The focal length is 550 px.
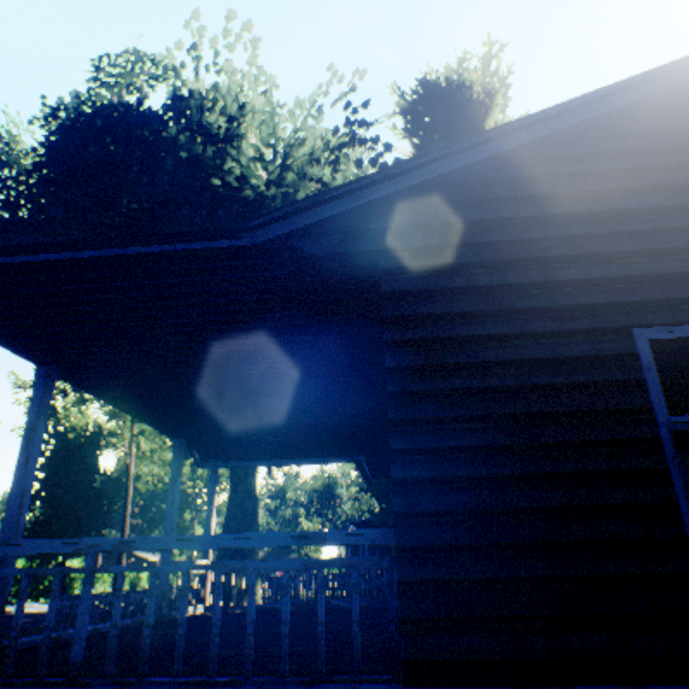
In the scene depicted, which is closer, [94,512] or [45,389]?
[45,389]

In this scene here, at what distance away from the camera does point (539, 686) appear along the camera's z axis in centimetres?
386

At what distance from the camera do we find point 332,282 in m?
5.73

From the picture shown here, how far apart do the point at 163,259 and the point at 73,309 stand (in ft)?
6.32

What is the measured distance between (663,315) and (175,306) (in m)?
4.86

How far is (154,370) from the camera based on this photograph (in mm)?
8219

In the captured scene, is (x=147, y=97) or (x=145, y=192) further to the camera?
(x=147, y=97)

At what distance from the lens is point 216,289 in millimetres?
5827

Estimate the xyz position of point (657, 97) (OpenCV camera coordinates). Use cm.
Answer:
(290, -230, 492)

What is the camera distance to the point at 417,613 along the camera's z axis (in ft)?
13.4

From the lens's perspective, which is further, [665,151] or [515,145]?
[665,151]

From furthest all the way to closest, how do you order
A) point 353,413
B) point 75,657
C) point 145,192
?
point 145,192 > point 353,413 > point 75,657

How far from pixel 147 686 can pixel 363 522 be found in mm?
34845

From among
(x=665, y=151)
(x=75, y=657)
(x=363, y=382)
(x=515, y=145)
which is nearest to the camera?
(x=75, y=657)

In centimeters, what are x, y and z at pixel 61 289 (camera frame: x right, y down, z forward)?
(-296, -60, 576)

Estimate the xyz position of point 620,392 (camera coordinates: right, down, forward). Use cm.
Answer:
(222, 37, 446)

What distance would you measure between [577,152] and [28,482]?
7.73 meters

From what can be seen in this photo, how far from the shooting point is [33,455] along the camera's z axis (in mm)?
7564

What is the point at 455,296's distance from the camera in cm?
492

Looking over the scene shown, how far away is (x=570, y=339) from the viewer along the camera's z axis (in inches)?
184

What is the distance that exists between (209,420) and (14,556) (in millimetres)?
4320

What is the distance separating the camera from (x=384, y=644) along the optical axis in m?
6.81

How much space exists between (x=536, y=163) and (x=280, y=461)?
11642mm
